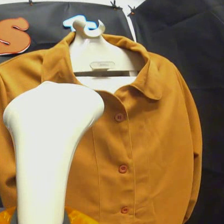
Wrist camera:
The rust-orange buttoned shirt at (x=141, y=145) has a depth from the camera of 32.4 centimetres.
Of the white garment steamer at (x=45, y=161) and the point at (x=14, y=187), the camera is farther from the point at (x=14, y=187).
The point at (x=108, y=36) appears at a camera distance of 36.4 centimetres.
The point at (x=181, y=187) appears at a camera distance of 34.9 centimetres.
